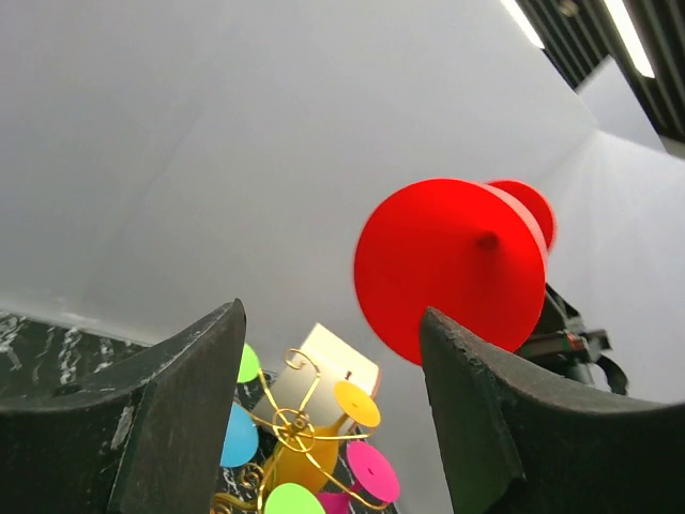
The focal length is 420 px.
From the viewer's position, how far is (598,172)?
92.2 cm

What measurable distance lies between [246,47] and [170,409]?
2.341ft

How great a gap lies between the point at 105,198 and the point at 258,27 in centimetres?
39.0

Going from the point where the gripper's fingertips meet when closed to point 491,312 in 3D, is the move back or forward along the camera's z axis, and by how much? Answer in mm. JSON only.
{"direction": "forward", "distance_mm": 19}

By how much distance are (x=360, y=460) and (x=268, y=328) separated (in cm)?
60.3

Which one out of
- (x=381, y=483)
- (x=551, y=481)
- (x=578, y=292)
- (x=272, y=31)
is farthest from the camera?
(x=578, y=292)

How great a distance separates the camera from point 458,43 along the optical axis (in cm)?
80.2

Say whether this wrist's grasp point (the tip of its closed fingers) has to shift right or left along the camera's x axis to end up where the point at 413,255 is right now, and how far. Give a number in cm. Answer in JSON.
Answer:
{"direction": "right", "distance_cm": 3.6}

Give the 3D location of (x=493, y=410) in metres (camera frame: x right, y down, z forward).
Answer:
(0.030, 0.028, 0.078)

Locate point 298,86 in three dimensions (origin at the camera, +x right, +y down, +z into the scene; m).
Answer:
(-0.066, -0.309, 0.744)

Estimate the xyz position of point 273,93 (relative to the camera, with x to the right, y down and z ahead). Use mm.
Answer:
(-108, -293, 737)

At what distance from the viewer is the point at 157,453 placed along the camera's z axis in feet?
0.261

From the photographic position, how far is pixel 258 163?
797mm

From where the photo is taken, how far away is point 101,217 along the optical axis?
742 millimetres

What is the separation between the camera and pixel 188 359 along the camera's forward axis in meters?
0.096

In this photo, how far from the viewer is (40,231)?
71.5 centimetres

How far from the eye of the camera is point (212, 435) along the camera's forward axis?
0.114 m

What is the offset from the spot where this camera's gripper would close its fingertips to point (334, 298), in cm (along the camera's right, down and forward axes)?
(0.1, 7.7, 91.0)

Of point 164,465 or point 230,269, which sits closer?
point 164,465

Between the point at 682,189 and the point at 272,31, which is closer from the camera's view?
the point at 272,31

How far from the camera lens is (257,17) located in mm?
662

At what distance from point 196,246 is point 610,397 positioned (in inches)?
33.10

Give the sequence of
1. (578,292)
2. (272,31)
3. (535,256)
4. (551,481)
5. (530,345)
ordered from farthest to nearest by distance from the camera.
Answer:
(578,292) → (272,31) → (530,345) → (535,256) → (551,481)

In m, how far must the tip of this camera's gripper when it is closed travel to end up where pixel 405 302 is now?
0.049

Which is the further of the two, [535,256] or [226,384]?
[535,256]

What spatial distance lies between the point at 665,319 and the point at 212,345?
0.869m

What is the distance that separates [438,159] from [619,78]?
803 mm
